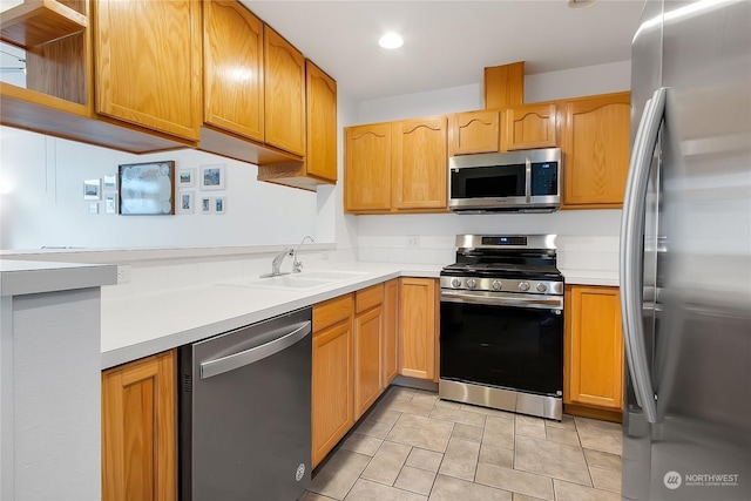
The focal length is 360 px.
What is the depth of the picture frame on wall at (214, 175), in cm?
346.3
